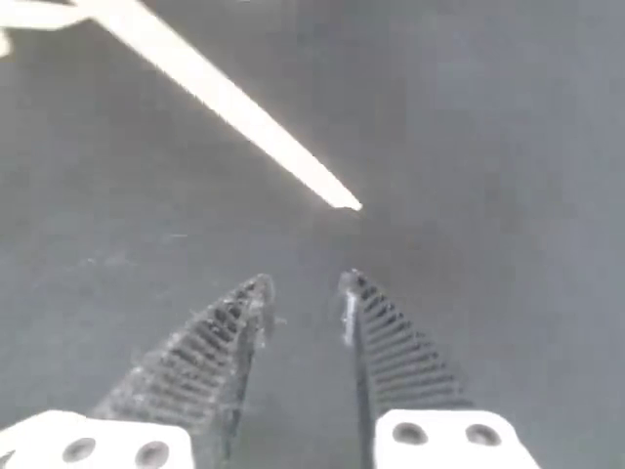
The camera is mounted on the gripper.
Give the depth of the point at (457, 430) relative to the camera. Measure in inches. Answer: Looks like 3.0 inches.
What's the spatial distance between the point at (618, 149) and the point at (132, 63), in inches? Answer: Close to 9.4 inches.
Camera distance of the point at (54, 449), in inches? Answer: 2.8 inches from the camera.
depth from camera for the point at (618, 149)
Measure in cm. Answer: Close to 23.1 centimetres.
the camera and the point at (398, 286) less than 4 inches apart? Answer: No
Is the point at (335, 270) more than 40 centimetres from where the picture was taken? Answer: No
